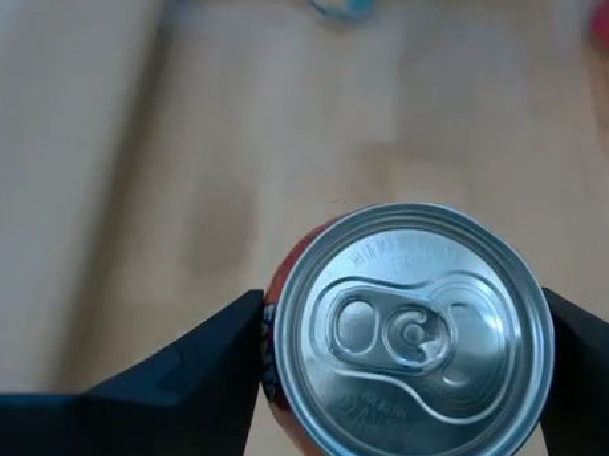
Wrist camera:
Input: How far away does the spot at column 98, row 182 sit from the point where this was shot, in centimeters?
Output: Looks like 26.7 cm.
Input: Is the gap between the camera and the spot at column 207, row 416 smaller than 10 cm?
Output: Yes.
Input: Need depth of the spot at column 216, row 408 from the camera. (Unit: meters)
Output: Estimated at 0.073 m.
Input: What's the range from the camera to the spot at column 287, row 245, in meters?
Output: That's 0.284 m.
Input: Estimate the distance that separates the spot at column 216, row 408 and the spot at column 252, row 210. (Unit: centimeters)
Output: Approximately 22.9 cm.
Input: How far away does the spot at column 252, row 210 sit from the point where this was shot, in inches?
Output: Roughly 11.7 in from the viewpoint.
